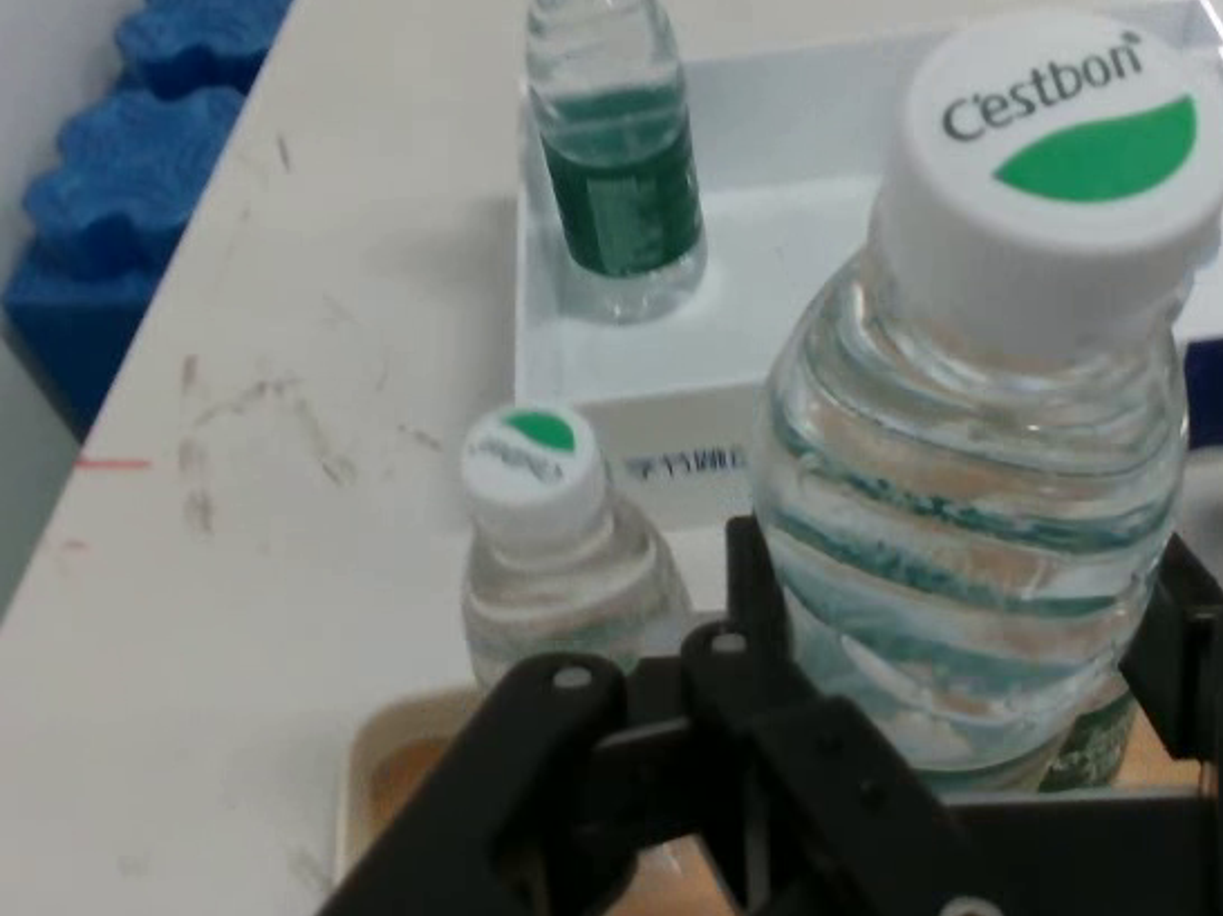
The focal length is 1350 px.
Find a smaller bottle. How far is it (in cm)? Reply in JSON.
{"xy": [570, 565], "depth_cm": 31.9}
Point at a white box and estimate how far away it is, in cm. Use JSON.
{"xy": [794, 124], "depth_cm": 61.8}
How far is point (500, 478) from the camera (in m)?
0.30
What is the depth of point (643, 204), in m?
0.54
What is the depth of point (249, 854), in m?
0.45
